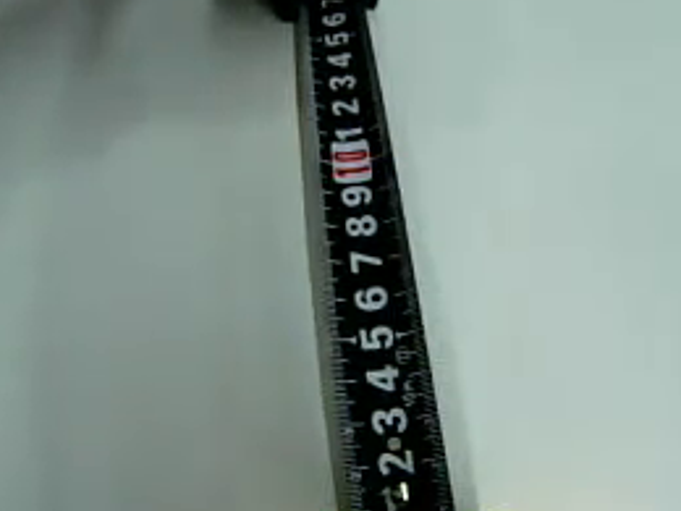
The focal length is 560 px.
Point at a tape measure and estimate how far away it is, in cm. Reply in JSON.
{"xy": [399, 504], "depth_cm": 10.9}
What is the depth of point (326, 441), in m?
0.137
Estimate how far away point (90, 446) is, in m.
0.135
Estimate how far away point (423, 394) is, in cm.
11.9
